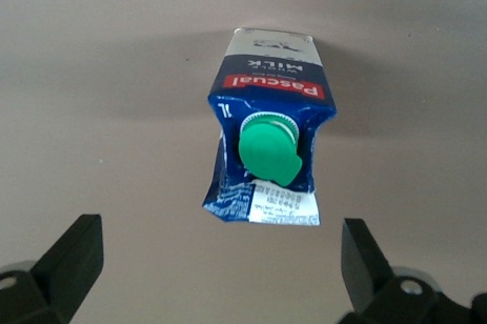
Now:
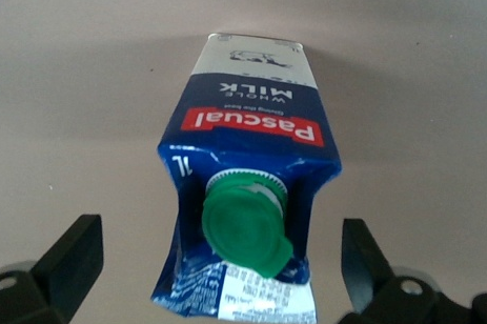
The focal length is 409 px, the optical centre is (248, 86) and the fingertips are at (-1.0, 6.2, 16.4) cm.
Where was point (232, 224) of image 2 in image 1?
[259, 148]
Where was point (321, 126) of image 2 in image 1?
[323, 87]
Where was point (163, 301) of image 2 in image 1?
[211, 206]
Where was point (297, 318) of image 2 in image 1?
[305, 219]
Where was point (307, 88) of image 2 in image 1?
[314, 65]
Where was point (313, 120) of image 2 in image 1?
[318, 84]
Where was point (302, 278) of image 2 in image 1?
[308, 189]
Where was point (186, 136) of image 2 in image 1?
[227, 91]
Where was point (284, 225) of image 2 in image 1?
[296, 149]
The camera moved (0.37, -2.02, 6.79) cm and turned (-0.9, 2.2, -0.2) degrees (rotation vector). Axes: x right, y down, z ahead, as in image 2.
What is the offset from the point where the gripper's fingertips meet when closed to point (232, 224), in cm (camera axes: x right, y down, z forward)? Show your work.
Same point in image 1: (259, 148)
Lens distortion: small
Corrected for the turn = (259, 148) rotated by (0.9, -2.2, 0.2) degrees = (243, 141)
Parallax in y = 141 − 224 = -83 px
Pixels from centre = 141 − 86 = 55 px
Depth = (focal length × move down − pixels from centre × move ahead) ÷ parallax = (409 × (-2.02) − 55 × 6.79) ÷ (-83) = (-826.18 − 373.45) ÷ (-83) = -1199.63 ÷ (-83) = 14.5 cm
Right of the camera = (x − centre x) × depth ÷ focal length = (232 − 248) × 14.5 ÷ 409 = -0.6 cm
Down from the camera = (y − centre y) × depth ÷ focal length = (224 − 86) × 14.5 ÷ 409 = 4.9 cm
From the fingertips = (right, down, depth) − fingertips = (-0.6, 4.9, 14.5) − (-1.0, 6.2, 16.4) = (0.4, -1.3, -1.9) cm
Between the fingers? maybe
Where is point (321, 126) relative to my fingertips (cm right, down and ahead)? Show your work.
Same point in image 1: (323, 87)
Lens distortion: small
Corrected for the turn = (323, 87) rotated by (0.9, -2.2, 0.2) degrees = (307, 81)
Parallax in y = 81 − 126 = -45 px
Pixels from centre = 81 − 86 = -5 px
Depth = (focal length × move down − pixels from centre × move ahead) ÷ parallax = (409 × (-2.02) − (-5) × 6.79) ÷ (-45) = (-826.18 − (-33.95)) ÷ (-45) = -792.23 ÷ (-45) = 17.6 cm
Right of the camera = (x − centre x) × depth ÷ focal length = (321 − 248) × 17.6 ÷ 409 = 3.1 cm
Down from the camera = (y − centre y) × depth ÷ focal length = (126 − 86) × 17.6 ÷ 409 = 1.7 cm
From the fingertips = (right, down, depth) − fingertips = (3.1, 1.7, 17.6) − (-1.0, 6.2, 16.4) = (4.1, -4.5, 1.2) cm
Between the fingers? no
